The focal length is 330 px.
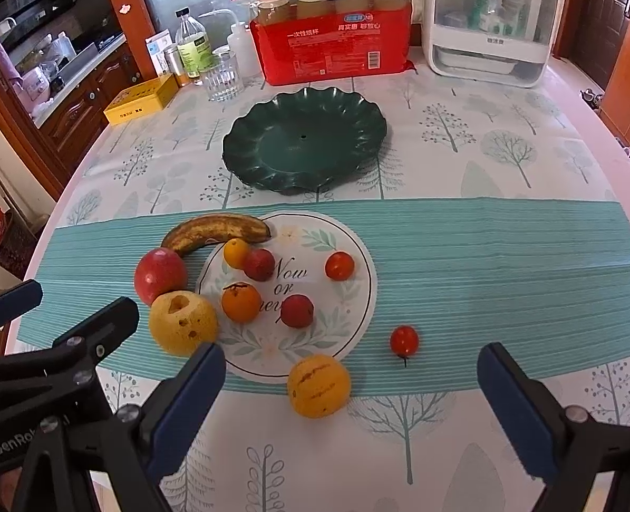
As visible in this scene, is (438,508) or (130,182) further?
(130,182)

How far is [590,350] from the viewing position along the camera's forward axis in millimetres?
236

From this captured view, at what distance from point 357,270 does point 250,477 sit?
0.779 feet

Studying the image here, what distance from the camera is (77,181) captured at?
549 millimetres

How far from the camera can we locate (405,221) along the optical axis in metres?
0.361

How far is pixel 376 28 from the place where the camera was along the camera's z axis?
45.6 centimetres

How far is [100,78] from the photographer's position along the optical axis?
4.238ft

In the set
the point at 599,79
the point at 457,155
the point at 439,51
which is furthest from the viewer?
the point at 599,79

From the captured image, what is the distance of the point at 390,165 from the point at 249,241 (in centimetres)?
21.0

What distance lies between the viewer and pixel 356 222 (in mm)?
371

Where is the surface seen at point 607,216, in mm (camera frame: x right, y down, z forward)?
(406, -55, 311)

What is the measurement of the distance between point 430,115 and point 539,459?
1.666 feet

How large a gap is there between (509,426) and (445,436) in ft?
0.632

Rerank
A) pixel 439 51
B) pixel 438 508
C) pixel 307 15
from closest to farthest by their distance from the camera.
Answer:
pixel 438 508, pixel 307 15, pixel 439 51

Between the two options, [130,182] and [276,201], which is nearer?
[276,201]

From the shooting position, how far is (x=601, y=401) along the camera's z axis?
0.674ft

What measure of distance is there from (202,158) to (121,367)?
337 mm

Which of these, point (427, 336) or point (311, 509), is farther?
point (427, 336)

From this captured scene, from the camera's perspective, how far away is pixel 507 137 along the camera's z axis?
41.3 cm

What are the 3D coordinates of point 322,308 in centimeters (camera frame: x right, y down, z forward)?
(0.8, 5.3, 32.1)

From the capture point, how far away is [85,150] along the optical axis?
1.277m

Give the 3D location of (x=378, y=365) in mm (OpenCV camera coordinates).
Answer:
(57, 102, 282)

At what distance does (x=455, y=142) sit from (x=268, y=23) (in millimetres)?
371
